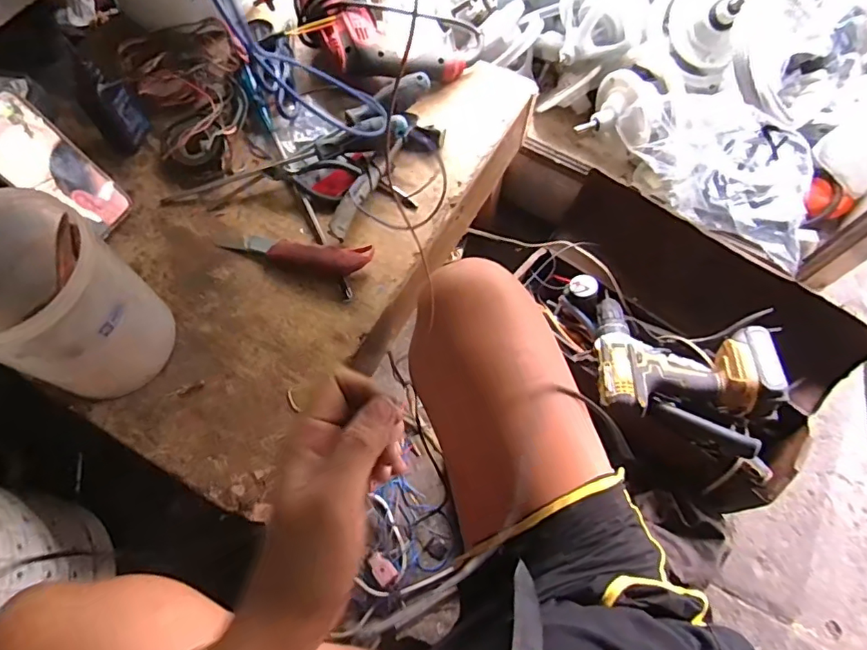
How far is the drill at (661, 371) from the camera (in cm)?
74.1
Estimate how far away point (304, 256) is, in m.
0.582
